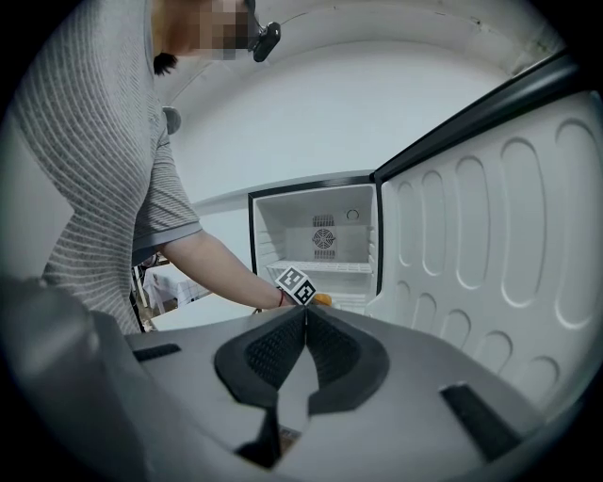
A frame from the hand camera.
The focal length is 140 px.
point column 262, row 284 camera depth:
32.2 centimetres.
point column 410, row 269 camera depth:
20.6 centimetres.
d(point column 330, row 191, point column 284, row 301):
32.0 centimetres.
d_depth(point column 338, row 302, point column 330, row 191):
14.4 centimetres.
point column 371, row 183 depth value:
32.5 centimetres.
